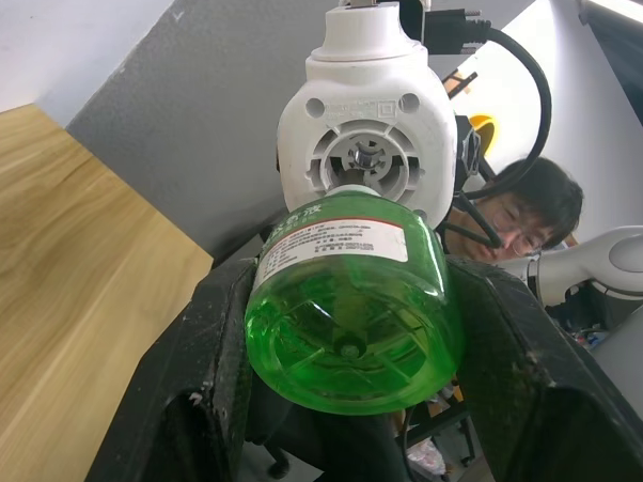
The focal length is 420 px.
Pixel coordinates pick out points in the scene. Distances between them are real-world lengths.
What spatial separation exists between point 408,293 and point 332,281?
0.013 meters

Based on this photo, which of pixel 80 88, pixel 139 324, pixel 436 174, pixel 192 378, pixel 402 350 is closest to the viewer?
pixel 192 378

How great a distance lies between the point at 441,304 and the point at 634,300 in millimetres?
294

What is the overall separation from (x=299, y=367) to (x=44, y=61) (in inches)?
20.25

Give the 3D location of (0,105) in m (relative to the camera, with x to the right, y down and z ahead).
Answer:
(-0.344, -0.145, 0.448)

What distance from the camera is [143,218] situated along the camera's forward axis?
554 mm

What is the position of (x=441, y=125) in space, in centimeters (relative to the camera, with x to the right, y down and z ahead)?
(3.3, -3.2, 11.9)

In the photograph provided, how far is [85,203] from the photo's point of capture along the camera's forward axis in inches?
18.98

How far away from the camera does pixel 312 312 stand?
0.078 meters

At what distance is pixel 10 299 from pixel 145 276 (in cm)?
15.3

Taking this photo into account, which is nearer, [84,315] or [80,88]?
[84,315]

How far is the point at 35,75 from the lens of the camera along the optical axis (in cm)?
45.9

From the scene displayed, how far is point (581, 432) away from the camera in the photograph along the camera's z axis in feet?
0.194

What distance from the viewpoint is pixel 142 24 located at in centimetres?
60.6

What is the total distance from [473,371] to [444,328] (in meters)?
0.010

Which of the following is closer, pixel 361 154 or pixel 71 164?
pixel 361 154

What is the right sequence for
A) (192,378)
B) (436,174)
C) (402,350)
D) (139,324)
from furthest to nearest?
(139,324) > (436,174) > (402,350) > (192,378)

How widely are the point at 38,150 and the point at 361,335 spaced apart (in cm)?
52.6

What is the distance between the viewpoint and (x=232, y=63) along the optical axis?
2.307 ft

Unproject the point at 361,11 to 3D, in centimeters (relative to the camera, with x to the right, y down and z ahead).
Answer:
(1.1, -6.5, 12.0)

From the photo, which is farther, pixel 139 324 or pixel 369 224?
pixel 139 324

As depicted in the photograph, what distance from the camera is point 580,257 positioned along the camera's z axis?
31.5 centimetres

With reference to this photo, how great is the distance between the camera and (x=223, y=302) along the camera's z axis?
75 millimetres
